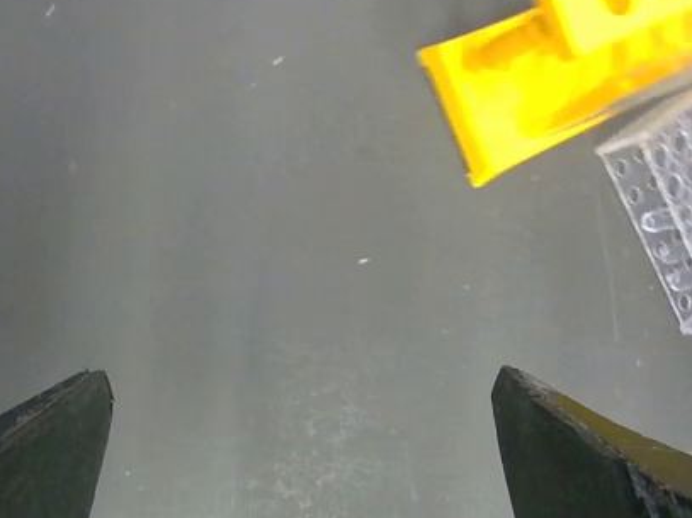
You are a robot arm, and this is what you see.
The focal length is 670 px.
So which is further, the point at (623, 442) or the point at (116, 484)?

the point at (116, 484)

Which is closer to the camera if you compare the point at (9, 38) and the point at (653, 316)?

the point at (9, 38)

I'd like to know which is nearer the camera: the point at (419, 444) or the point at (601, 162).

the point at (419, 444)

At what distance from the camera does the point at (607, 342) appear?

40.4 cm

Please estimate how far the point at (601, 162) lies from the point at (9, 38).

32.8 cm

